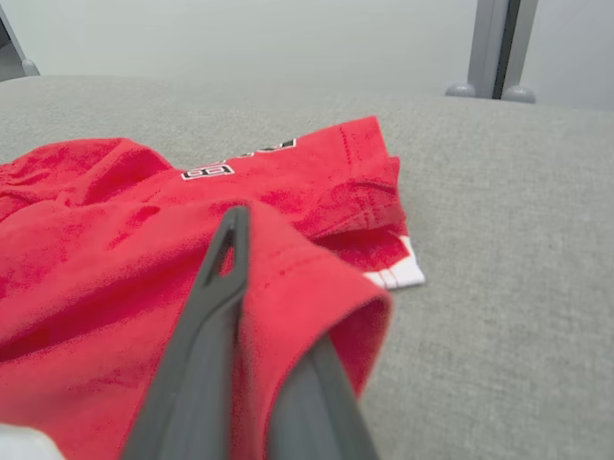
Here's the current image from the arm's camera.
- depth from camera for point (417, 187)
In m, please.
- approximately 0.252 meters
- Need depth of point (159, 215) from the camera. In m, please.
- approximately 0.174 meters
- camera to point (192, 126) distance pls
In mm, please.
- approximately 337 millimeters
